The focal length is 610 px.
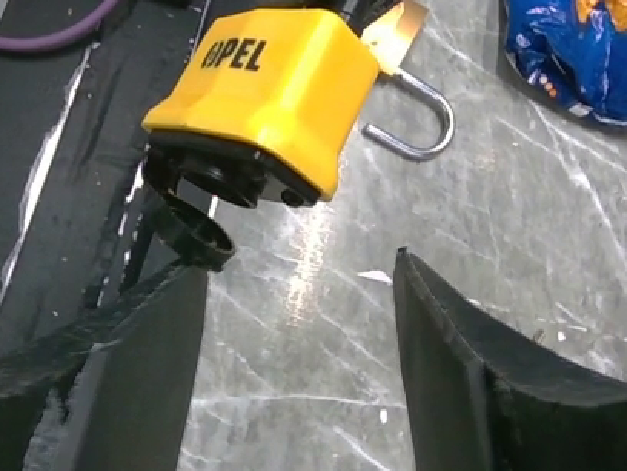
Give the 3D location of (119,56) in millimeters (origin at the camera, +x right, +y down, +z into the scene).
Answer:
(-127, -117, 388)

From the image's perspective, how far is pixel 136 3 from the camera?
1.308ft

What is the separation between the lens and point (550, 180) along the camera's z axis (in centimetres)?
45.1

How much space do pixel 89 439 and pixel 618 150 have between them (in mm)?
486

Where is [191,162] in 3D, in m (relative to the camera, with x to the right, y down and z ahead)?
(-0.026, -0.015, 0.127)

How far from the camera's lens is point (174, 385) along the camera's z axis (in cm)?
11.9

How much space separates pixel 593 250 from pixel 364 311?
7.33 inches

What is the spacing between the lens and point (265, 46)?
12.5 centimetres

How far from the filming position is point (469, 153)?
0.439 metres

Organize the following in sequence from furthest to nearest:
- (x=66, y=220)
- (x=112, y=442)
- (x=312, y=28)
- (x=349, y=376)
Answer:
(x=349, y=376) → (x=66, y=220) → (x=312, y=28) → (x=112, y=442)

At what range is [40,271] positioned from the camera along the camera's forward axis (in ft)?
1.154

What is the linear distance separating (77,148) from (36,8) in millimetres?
98

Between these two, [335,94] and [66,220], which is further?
[66,220]

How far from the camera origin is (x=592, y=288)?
0.441 metres

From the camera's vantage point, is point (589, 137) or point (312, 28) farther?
point (589, 137)

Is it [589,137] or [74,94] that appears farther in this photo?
[589,137]

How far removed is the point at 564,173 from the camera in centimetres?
45.5

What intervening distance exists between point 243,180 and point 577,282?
14.90 inches

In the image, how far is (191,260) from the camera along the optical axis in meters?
0.135

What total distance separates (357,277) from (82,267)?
17.0 cm

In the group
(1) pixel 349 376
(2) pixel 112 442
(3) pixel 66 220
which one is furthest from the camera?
(1) pixel 349 376

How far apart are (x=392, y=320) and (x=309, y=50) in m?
0.300

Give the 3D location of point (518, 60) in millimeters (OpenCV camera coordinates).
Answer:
(150, -128, 433)
